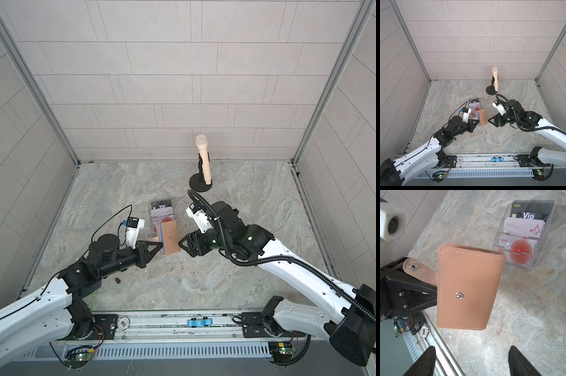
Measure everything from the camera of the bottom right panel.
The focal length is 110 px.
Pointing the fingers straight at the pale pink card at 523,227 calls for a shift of twelve centimetres to the right and nine centimetres up.
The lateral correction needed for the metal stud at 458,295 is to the left.
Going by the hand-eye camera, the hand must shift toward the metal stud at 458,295 up.
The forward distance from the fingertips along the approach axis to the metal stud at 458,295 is six centimetres.
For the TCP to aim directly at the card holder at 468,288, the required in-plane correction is zero centimetres to the left and three centimetres up.
